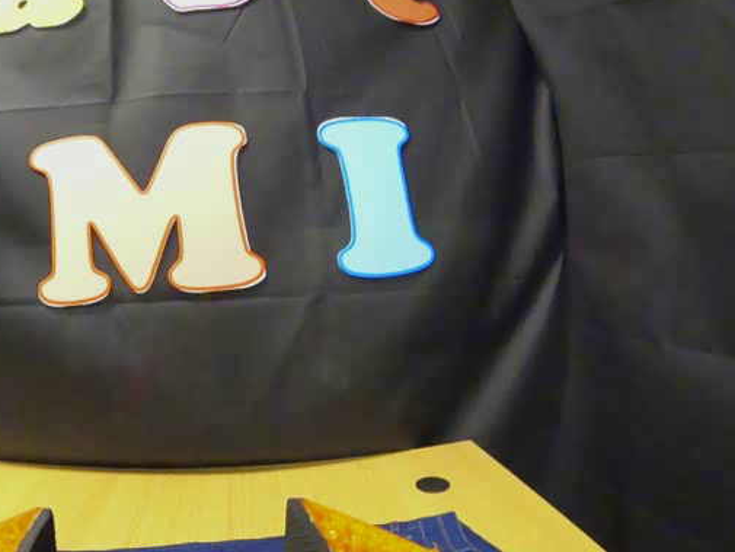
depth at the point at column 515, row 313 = 36.4 inches.
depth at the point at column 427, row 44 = 35.7 inches.
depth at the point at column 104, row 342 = 25.5 inches.
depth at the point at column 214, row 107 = 29.0 inches.
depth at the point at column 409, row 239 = 32.9 inches.
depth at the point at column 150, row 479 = 25.4 inches.
